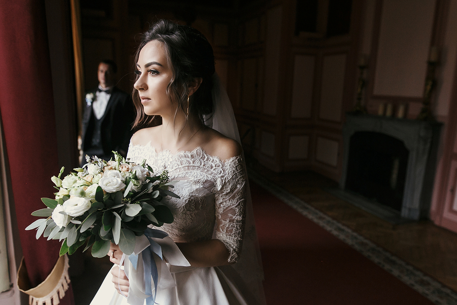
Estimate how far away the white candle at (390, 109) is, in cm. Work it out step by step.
Opposite edges: (390, 102), (389, 117)
Physical size ≈ 21.0 cm
Size in the image = sqrt((390 - 389)^2 + (117 - 102)^2) = 15 px
Focal length ≈ 310 px
Distance = focal length * physical size / size in the image = 310 * 21.0 / 15 = 434.0 cm
